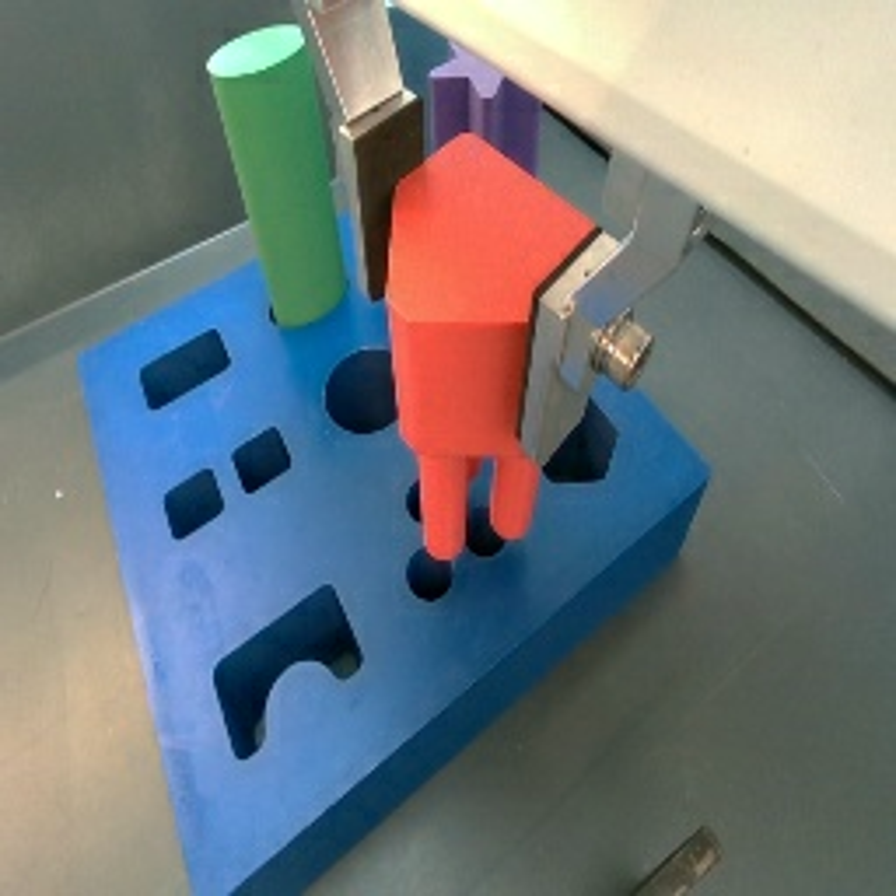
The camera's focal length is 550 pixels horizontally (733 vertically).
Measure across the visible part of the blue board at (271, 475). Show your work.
Physical size ≈ 24.1 cm
Edges: (136, 323), (487, 718)
Size in pixels = √((487 - 136)² + (718 - 323)²) = 528 px
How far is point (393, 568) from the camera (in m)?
0.22
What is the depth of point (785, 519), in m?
0.28
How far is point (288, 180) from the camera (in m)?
0.24
